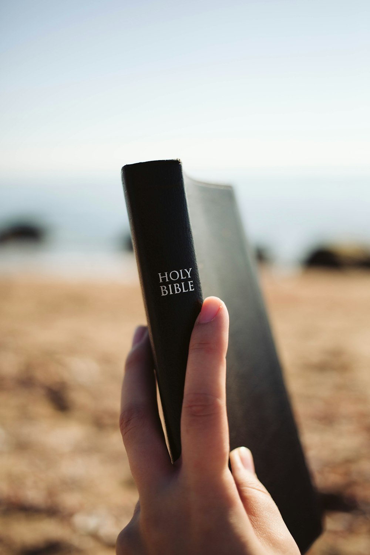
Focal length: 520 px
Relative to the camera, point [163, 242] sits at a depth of 247mm.
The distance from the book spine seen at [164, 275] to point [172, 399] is 59mm.
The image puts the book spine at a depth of 247mm.
